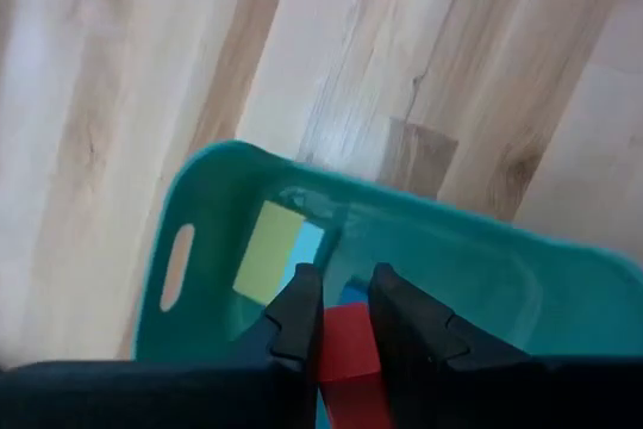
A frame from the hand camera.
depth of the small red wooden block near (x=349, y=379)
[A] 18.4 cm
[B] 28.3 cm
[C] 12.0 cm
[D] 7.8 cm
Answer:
D
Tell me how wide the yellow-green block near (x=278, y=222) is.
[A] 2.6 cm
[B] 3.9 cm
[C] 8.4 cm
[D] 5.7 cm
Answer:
A
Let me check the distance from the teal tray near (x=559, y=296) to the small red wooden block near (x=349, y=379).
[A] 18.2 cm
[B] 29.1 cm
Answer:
A
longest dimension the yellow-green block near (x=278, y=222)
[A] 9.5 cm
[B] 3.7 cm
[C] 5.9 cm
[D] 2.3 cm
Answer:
C
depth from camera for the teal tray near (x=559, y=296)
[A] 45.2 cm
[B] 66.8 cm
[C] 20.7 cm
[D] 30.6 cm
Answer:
C
